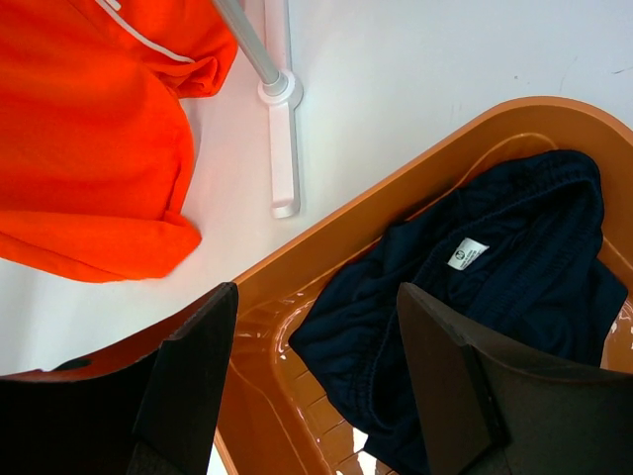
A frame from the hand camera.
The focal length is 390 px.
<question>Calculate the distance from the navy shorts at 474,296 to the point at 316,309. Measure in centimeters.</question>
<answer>roughly 15.4 cm</answer>
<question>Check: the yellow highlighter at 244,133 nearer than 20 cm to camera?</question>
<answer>no yellow highlighter in view</answer>
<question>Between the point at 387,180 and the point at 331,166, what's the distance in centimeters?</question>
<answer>roughly 20.5 cm</answer>
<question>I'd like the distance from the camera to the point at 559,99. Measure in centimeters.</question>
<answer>roughly 29.1 cm</answer>
